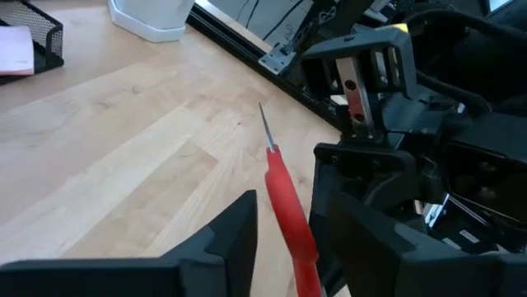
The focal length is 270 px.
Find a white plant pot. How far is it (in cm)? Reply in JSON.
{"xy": [152, 19], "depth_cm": 42.8}
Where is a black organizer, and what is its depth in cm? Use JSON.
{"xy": [20, 13], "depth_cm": 30.0}
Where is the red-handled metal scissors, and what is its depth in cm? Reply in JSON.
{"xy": [288, 209], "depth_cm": 10.1}
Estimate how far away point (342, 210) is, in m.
0.09
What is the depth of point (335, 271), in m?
0.14
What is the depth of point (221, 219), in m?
0.08
